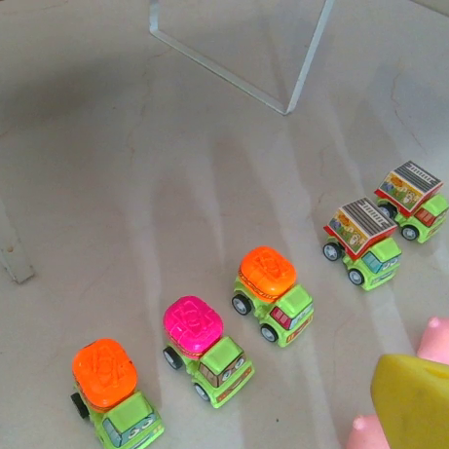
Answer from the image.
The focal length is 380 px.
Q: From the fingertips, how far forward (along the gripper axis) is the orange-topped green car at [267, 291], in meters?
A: 0.105 m ahead.
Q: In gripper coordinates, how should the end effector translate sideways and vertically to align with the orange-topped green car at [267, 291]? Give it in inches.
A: To line the gripper up with the orange-topped green car at [267, 291] in its own frame, it should move 1.9 in right and 1.8 in down.
